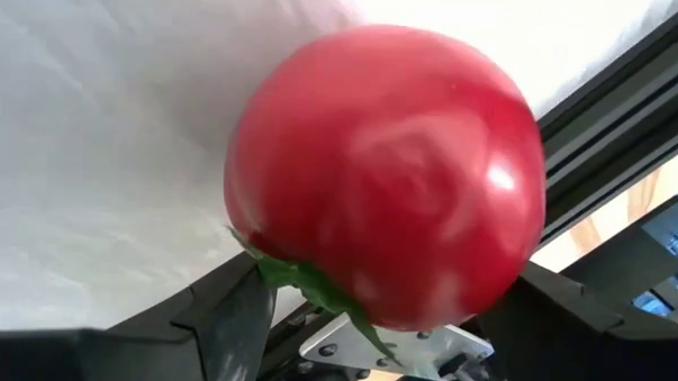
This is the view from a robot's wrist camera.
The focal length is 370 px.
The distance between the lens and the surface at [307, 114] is 2.6 in.
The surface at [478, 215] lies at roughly 2.4 in from the camera.
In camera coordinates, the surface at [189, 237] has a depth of 5.0 in.
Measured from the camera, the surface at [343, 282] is 2.8 in away.
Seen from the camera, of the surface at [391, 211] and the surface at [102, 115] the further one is the surface at [102, 115].
